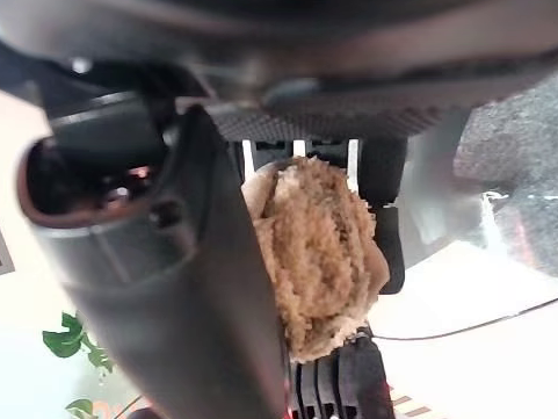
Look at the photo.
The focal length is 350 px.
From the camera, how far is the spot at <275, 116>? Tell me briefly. The spot at <275, 116> lies at roughly 7.2 cm from the camera.
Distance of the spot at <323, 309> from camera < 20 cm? Yes.
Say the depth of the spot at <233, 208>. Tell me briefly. The depth of the spot at <233, 208> is 7.1 cm.
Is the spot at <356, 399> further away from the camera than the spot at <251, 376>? Yes.
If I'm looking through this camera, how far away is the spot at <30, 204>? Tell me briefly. Measured from the camera, the spot at <30, 204> is 5.6 cm away.
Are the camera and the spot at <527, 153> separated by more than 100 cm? No.
